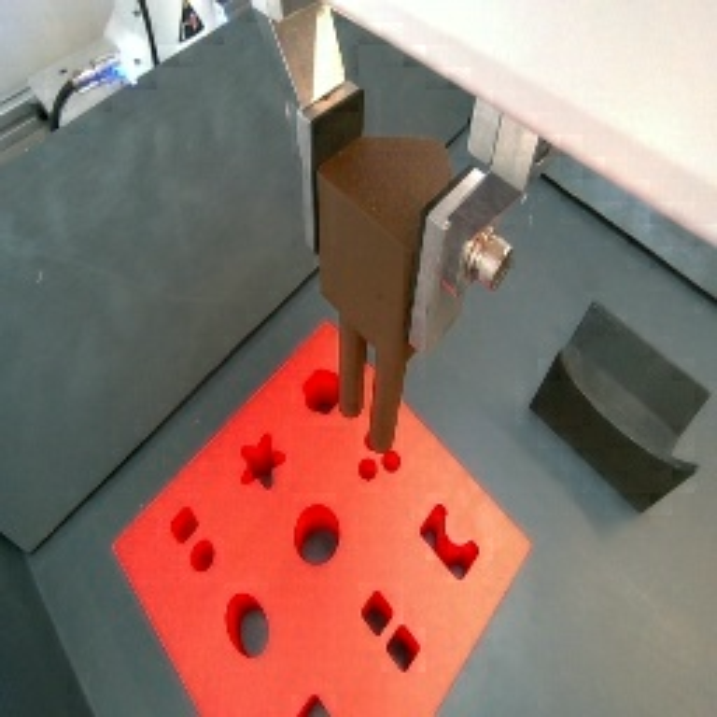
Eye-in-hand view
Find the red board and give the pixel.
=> (x=326, y=533)
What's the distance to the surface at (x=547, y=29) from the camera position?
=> 67 mm
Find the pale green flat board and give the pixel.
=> no pale green flat board in this image
